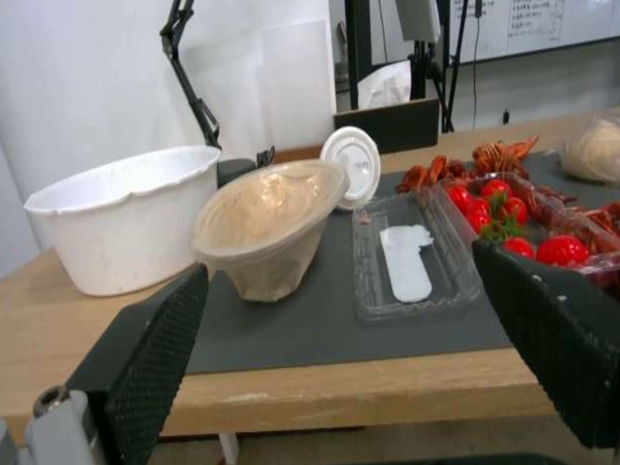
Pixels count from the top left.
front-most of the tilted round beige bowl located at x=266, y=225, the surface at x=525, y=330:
The surface at x=525, y=330.
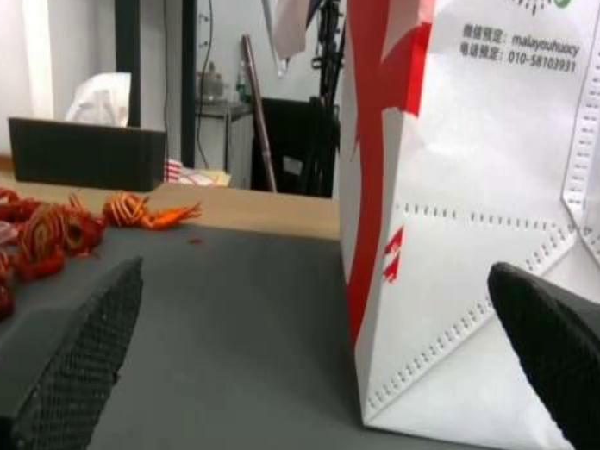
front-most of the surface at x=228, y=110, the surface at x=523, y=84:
The surface at x=523, y=84.
